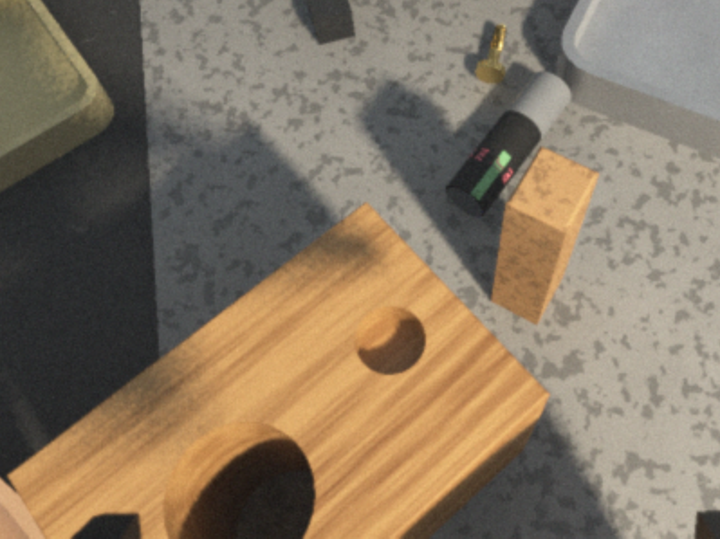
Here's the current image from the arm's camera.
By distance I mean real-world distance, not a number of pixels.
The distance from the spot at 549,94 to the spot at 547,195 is 3.1 inches.
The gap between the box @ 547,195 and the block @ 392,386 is 0.9 inches.
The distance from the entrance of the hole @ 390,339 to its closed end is 0.3 inches.
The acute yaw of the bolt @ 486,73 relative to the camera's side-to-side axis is 75 deg.
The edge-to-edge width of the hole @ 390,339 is 0.6 inches.
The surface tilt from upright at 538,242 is 0 deg.
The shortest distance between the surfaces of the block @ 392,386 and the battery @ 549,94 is 1.4 inches.
